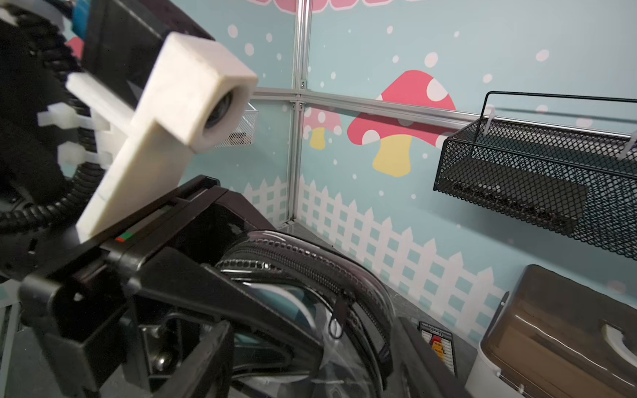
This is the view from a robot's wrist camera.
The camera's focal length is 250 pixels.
Give the depth of the charging kit at (260, 352) relative to the camera.
1) 1 inch
2) 8 inches
3) 4 inches
4) 2 inches
3
What distance is the point at (567, 213) from the camera at?
1) 12 inches
2) 7 inches
1
Which of the two, the point at (374, 249) or the point at (448, 294), is further from the camera?
1) the point at (448, 294)
2) the point at (374, 249)
2
what is distance of the point at (394, 103) to the camera
1) 11 inches
2) 8 inches
3) 16 inches
4) 23 inches
4
By how much does the camera's distance to the point at (367, 254) exceed its distance to the point at (578, 369)?
1) 7 inches
2) 4 inches
3) 11 inches
4) 18 inches
4
